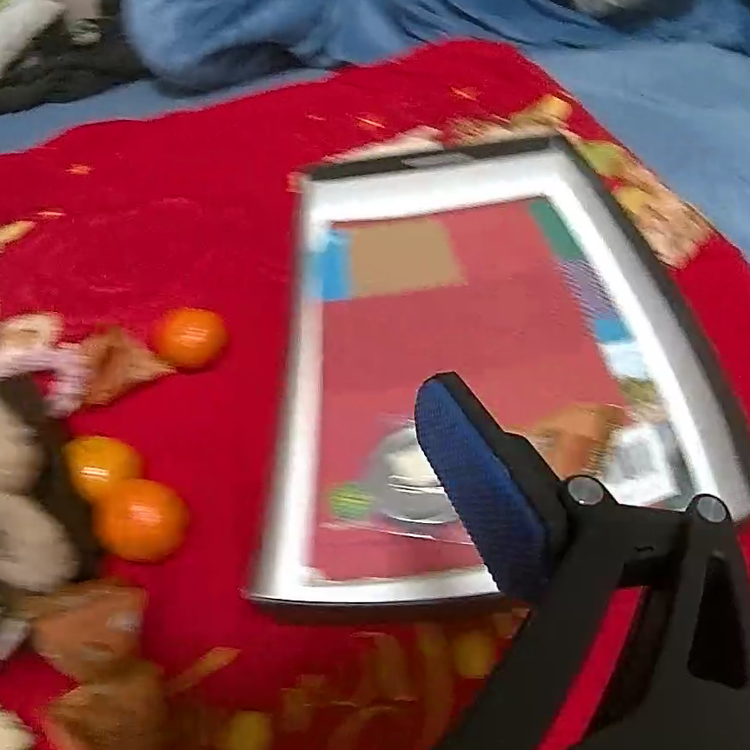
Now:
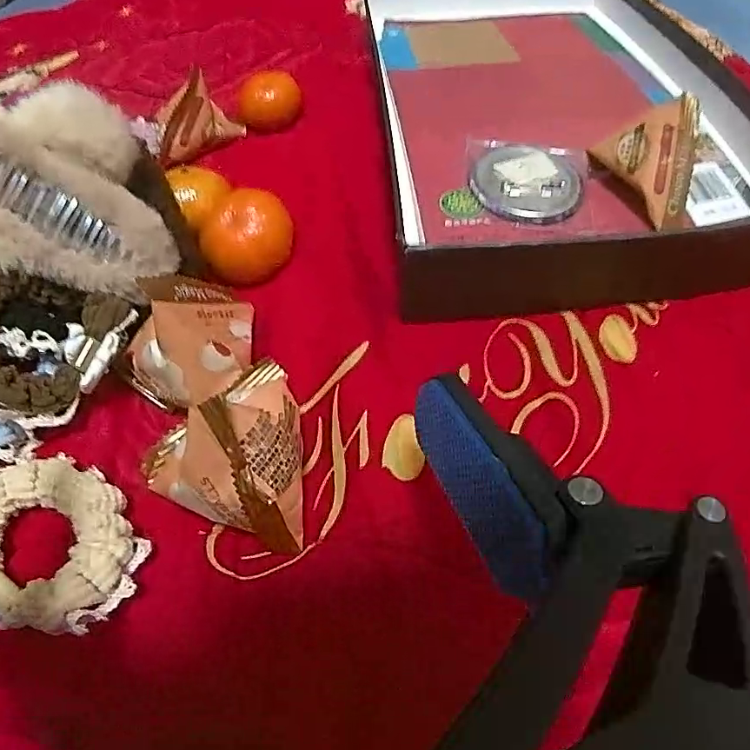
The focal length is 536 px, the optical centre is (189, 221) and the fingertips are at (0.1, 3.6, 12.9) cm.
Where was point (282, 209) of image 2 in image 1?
[174, 501]
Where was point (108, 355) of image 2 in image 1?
[11, 638]
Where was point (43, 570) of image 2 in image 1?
out of view
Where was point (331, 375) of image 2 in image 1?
[200, 671]
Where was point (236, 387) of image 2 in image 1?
[114, 681]
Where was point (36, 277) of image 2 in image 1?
out of view
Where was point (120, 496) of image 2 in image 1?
[29, 735]
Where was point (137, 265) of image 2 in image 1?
[32, 570]
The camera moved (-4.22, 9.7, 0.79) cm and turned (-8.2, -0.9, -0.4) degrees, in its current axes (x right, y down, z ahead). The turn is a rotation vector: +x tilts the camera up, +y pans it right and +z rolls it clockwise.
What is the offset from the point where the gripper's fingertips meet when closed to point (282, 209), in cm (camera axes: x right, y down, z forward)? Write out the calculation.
Same point in image 1: (174, 501)
Lens distortion: too large to triangulate
Estimated depth: about 21.6 cm
Right of the camera = (x - centre x) * depth / focal length = (282 - 189) * 21.6 / 536 = 3.7 cm
Down from the camera = (y - centre y) * depth / focal length = (209 - 221) * 21.6 / 536 = -0.5 cm
From the fingertips = (right, down, depth) - fingertips = (3.7, -0.5, 21.6) - (0.1, 3.6, 12.9) = (3.6, -4.1, 8.7) cm
Between the fingers? no
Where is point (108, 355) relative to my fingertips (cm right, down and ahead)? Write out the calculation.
Same point in image 1: (11, 638)
Lens distortion: too large to triangulate
Estimated depth: about 17.2 cm
Right of the camera: about -2.7 cm
Down from the camera: about 4.5 cm
From the fingertips = (right, down, depth) - fingertips = (-2.7, 4.5, 17.2) - (0.1, 3.6, 12.9) = (-2.8, 0.9, 4.3) cm
Between the fingers? no
